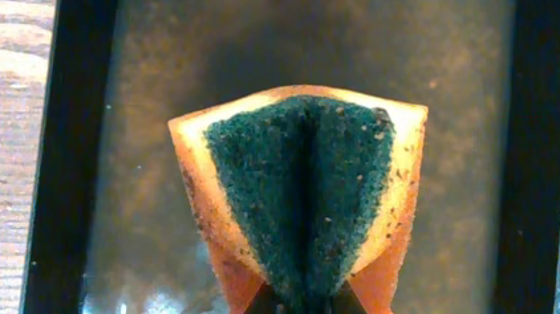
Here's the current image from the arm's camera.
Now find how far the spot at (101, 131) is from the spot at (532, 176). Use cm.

Looks like 17.7 centimeters.

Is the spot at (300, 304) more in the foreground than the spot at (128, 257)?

Yes.

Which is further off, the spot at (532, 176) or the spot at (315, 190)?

The spot at (532, 176), I'd say.

